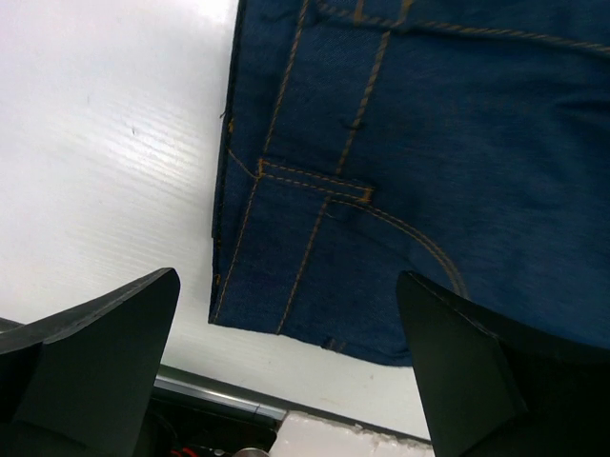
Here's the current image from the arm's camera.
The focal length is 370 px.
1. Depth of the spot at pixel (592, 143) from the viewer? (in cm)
The spot at pixel (592, 143) sits about 18.6 cm away.
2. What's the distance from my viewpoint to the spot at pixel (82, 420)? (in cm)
Maybe 8.6 cm.
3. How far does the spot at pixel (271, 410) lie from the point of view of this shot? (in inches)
Roughly 10.5 in from the viewpoint.
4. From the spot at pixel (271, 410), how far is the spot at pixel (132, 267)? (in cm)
approx 14.2 cm
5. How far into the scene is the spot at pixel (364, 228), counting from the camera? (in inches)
Around 8.0 in.
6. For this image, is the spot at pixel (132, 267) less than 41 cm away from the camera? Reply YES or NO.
YES
